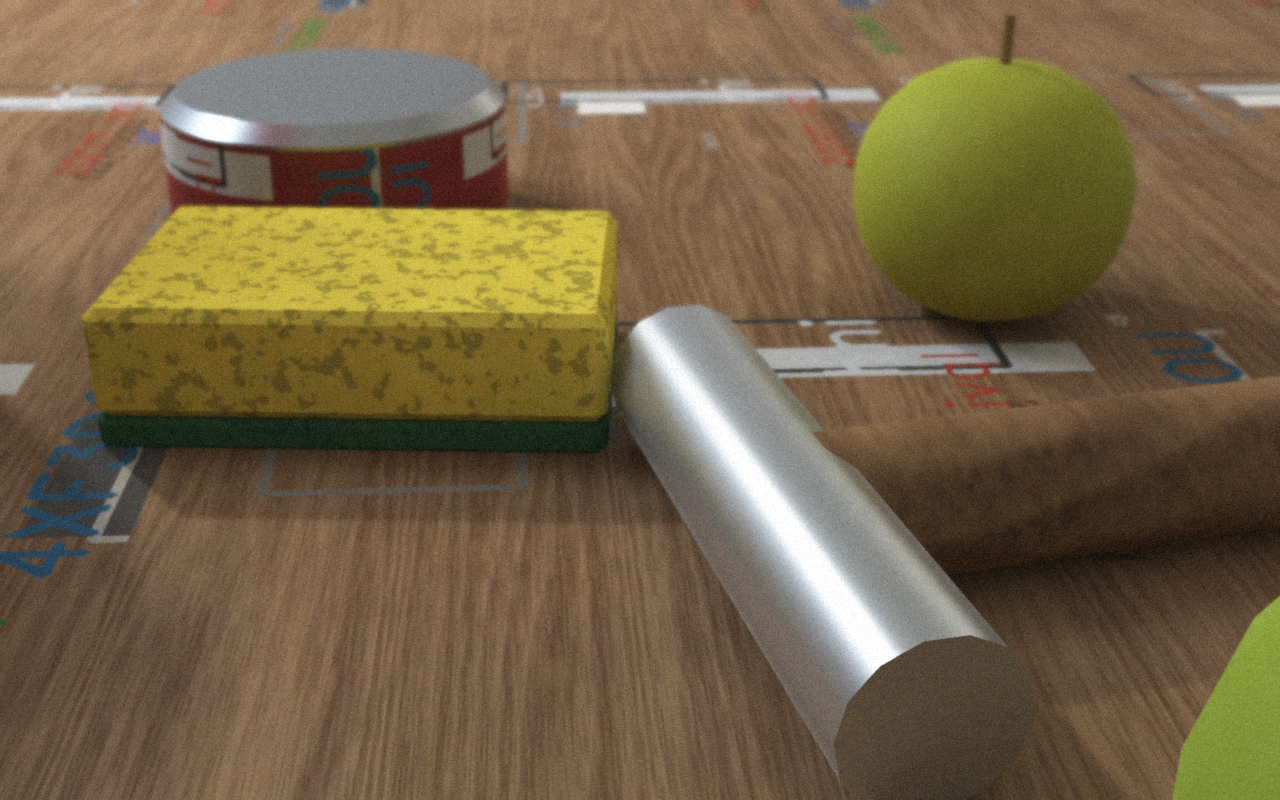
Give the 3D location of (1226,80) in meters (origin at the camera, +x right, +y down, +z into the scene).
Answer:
(0.202, -0.110, 0.550)

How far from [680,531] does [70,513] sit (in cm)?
10.3

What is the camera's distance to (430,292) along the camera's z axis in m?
0.29

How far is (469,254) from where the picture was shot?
12.12 inches

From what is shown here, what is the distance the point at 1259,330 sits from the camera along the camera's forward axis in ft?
1.14

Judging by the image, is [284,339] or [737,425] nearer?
[737,425]

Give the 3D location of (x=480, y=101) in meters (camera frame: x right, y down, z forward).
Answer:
(-0.039, -0.072, 0.386)

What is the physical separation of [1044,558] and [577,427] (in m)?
0.09

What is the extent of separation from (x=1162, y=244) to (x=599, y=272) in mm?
169

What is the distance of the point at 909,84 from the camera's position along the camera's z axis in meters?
0.34

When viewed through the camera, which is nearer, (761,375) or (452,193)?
(761,375)

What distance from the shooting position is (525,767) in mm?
209

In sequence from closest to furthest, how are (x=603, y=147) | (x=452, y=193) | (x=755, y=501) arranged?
(x=755, y=501), (x=452, y=193), (x=603, y=147)

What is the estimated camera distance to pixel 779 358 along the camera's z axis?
0.33 meters

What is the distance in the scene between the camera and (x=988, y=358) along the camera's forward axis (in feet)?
1.09

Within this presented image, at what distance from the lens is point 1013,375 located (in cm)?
32.4

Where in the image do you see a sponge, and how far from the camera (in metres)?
(361, 331), 0.281 metres

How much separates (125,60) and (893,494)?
42.0 centimetres
